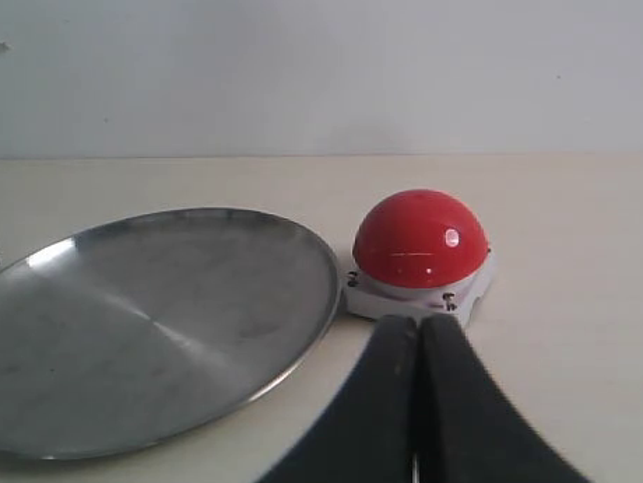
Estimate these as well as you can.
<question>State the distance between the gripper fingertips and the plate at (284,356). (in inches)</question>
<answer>Roughly 13.2 inches.</answer>
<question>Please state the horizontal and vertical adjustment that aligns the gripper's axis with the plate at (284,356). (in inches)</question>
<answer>3.1 inches to the left; 7.3 inches down.</answer>
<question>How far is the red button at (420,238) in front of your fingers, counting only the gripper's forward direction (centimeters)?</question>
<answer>Roughly 30.7 centimeters.</answer>
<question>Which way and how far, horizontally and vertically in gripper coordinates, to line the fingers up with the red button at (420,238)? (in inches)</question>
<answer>0.3 inches to the right; 4.9 inches down.</answer>
